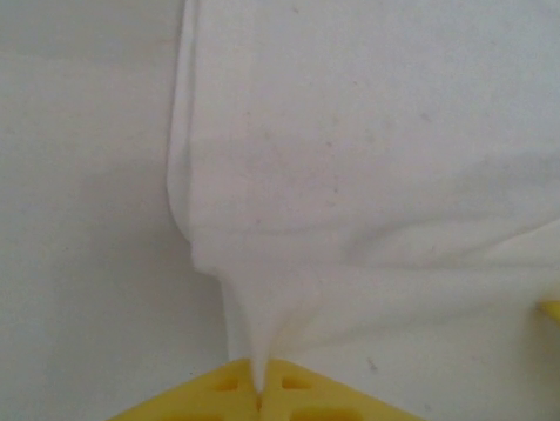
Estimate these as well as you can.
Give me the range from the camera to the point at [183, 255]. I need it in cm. 15.4 centimetres
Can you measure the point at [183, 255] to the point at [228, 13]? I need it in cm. 8.3 centimetres
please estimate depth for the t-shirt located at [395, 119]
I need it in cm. 17.6 centimetres
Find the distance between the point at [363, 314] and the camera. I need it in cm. 17.3 centimetres
